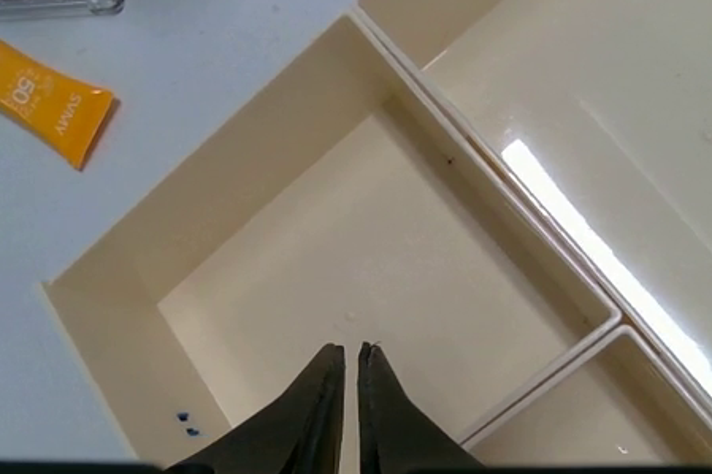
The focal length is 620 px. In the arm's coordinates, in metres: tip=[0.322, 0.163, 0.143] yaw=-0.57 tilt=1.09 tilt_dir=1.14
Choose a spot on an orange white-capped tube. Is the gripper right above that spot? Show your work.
Orange white-capped tube: at (62, 108)
Where the gripper would land: (439, 380)
Error right in the picture ~ -0.203 m
Error up in the picture ~ 0.147 m
Picture right, in the arm's axes = (cos(yaw), sin(yaw)) = (cos(-0.57), sin(-0.57)) = (0.842, -0.540)
Picture up, in the arm's axes = (-sin(yaw), cos(yaw)) = (0.540, 0.842)
Move = error right * picture right + error up * picture up = -0.203 * (0.842, -0.540) + 0.147 * (0.540, 0.842) = (-0.092, 0.233) m
Goal = tip + move = (0.322, 0.163) + (-0.092, 0.233) = (0.230, 0.396) m
Length of the move = sqrt((-0.092)**2 + 0.233**2) = 0.251 m
Lined up (within 0.02 m)? 0.251 >= 0.02, so no
